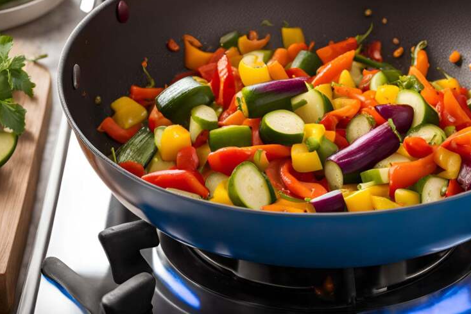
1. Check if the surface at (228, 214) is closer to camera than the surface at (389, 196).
Yes.
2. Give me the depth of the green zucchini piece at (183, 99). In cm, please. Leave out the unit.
69.9
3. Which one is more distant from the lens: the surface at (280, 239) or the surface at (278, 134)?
surface at (278, 134)
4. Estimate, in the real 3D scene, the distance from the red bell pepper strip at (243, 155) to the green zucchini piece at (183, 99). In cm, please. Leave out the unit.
7.7
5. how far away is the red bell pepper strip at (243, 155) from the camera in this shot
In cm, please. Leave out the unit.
64.3
